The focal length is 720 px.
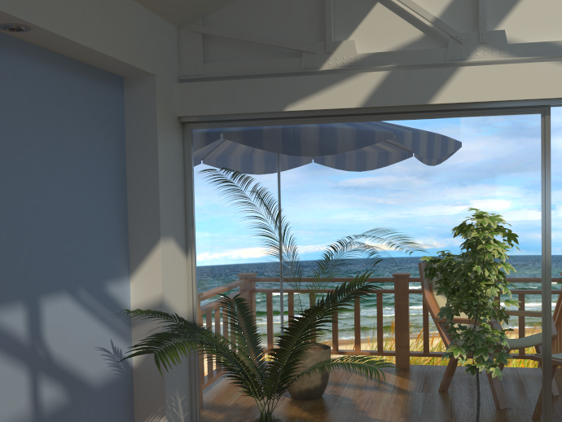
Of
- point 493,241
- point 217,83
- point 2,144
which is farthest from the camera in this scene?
point 217,83

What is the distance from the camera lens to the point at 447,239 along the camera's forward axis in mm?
4224

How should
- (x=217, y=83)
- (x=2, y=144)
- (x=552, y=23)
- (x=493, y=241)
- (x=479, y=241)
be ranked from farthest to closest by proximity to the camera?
(x=217, y=83) > (x=552, y=23) > (x=479, y=241) > (x=493, y=241) > (x=2, y=144)

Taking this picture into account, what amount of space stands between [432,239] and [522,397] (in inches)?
41.7

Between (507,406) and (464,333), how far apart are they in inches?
35.7

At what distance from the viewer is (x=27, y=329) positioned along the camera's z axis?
10.6 ft

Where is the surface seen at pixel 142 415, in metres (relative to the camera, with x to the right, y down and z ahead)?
(-0.81, 1.21, 4.24)

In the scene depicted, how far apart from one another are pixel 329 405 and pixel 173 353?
176 centimetres

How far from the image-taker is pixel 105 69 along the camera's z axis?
400 centimetres

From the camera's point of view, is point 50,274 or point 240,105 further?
point 240,105

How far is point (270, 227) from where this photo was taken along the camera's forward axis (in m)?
4.48

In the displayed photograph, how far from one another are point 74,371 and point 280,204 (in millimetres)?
1574

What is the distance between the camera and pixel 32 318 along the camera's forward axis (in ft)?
10.8

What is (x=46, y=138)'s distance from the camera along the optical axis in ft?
11.3

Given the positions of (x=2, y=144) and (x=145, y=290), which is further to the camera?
(x=145, y=290)

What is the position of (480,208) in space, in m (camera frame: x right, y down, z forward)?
(1.16, -0.02, 4.18)

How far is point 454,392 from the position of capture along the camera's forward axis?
422 cm

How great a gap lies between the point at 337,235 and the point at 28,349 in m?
1.92

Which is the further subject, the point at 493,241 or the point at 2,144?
the point at 493,241

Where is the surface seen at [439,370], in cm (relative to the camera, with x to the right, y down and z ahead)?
(94, 95, 424)

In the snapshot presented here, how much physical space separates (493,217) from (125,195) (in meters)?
2.09

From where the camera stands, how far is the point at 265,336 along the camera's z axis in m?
4.50

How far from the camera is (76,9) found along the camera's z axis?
132 inches
